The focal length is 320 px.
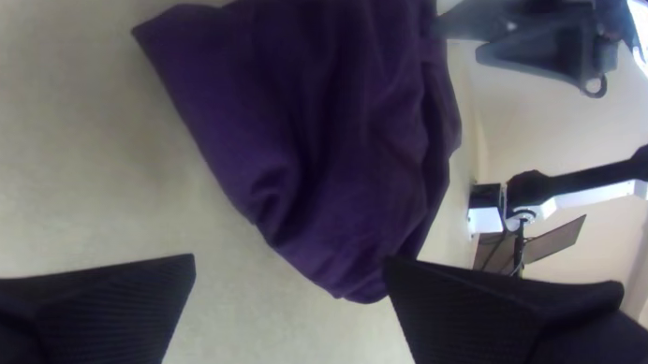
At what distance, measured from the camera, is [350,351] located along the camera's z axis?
0.218 meters

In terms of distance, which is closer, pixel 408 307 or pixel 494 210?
pixel 408 307

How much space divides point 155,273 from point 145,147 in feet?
0.203

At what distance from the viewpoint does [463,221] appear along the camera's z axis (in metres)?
0.475

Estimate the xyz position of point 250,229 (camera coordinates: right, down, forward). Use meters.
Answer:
(-0.036, 0.024, 0.156)

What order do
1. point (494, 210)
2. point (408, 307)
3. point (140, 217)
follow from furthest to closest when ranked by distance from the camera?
point (494, 210), point (140, 217), point (408, 307)

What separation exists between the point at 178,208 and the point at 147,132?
35 millimetres

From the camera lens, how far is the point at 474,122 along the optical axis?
61.8 centimetres

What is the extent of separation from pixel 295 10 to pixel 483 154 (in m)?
0.632

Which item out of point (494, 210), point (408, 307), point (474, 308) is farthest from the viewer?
point (494, 210)

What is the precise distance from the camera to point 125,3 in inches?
4.18

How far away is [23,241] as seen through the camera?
73 millimetres

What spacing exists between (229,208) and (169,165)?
0.036m

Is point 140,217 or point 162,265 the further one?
point 140,217

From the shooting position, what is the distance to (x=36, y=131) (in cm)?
7.9

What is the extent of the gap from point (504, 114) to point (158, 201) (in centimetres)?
132.9

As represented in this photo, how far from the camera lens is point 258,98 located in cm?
13.4

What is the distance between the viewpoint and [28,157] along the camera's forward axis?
0.077 m

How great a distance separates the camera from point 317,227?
0.454 feet

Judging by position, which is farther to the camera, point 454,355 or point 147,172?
point 147,172

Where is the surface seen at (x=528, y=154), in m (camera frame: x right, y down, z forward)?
(0.837, -0.108, 1.120)

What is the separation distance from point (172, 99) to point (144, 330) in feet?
0.309

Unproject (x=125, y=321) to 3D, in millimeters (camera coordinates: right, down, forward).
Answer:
(-46, 33, 60)
